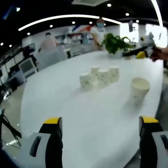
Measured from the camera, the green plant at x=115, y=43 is 0.654 metres away.
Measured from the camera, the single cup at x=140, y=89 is 0.174 metres away.
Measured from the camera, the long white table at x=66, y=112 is 0.282 metres away.
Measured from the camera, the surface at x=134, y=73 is 0.436 metres away.
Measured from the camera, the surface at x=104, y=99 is 0.297 metres away.
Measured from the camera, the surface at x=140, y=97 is 0.189 metres away.
